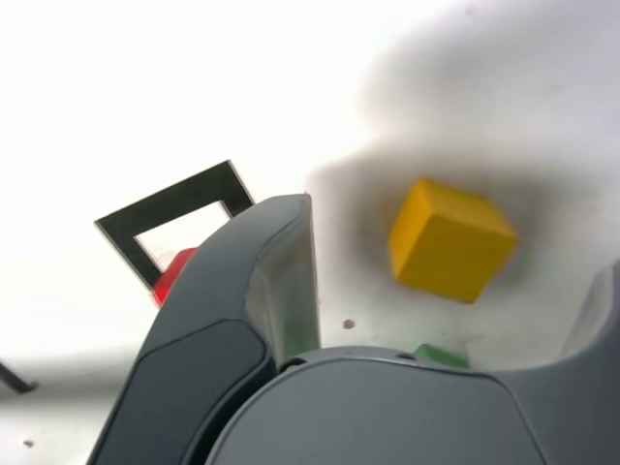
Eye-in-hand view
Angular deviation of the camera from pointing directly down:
31 degrees
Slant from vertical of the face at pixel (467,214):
1 degree
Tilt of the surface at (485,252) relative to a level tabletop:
2 degrees
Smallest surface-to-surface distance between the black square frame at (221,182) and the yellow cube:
8 centimeters
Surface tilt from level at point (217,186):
1 degree
